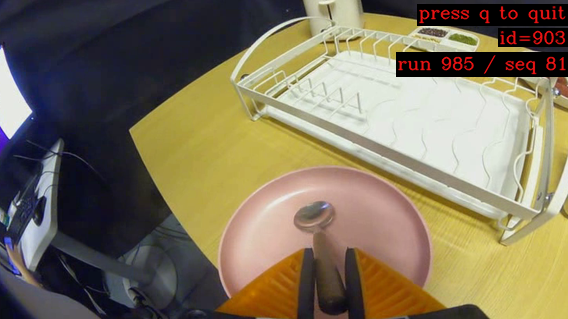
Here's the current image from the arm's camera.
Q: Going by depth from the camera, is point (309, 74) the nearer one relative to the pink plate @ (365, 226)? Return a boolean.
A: false
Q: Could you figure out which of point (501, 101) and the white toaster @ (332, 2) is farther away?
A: My answer is the white toaster @ (332, 2).
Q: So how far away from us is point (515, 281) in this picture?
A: It's roughly 13 cm from the lens.
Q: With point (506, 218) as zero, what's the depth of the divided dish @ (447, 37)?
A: Estimated 26 cm.
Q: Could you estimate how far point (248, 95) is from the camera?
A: Point (248, 95) sits about 34 cm away.
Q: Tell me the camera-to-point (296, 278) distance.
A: The camera is 11 cm from point (296, 278).
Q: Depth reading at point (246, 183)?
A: Close to 31 cm.
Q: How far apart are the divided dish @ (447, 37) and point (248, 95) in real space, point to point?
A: Looks like 47 cm.
